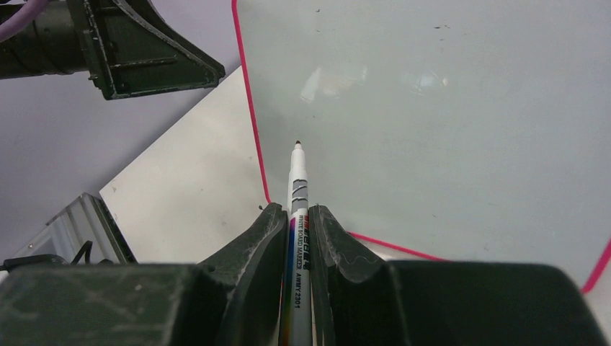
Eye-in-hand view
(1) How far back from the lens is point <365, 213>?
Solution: ~36 cm
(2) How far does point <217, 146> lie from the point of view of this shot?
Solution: ~58 cm
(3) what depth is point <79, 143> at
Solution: ~57 cm
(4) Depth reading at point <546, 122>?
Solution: ~24 cm
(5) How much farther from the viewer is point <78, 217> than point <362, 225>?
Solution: ~22 cm
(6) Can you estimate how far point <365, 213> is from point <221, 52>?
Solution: ~49 cm
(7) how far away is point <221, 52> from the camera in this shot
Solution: ~66 cm
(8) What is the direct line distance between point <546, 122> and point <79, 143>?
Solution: ~69 cm
